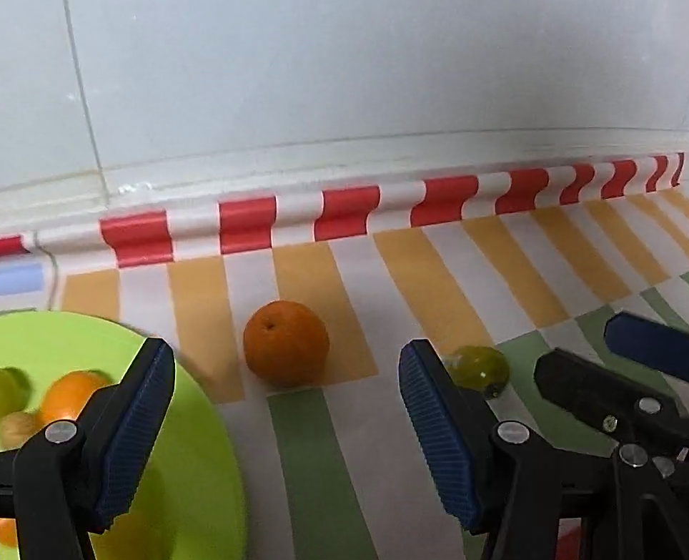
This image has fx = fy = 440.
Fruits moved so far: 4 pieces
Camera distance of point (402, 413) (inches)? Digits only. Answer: 8.1
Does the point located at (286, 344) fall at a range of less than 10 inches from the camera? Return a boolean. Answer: true
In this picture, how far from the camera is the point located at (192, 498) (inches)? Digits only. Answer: 6.0
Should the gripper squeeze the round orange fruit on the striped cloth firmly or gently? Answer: Gently
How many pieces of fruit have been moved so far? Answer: So far, 4 pieces of fruit have been moved.
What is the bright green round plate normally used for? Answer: Holding or serving food
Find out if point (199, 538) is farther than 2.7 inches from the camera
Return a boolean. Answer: true
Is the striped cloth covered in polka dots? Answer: No, the cloth has stripes rather than polka dots.
